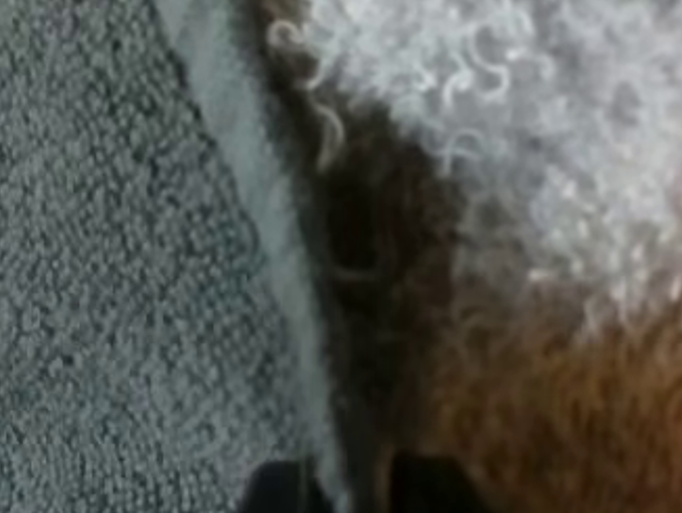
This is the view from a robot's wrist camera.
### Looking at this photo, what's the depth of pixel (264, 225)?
12.1 cm

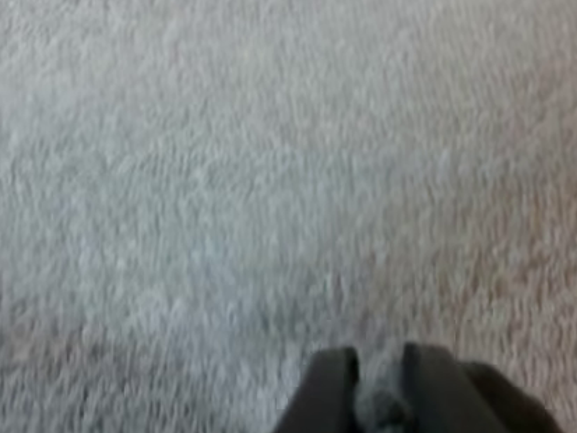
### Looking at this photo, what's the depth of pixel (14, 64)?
30.0 cm

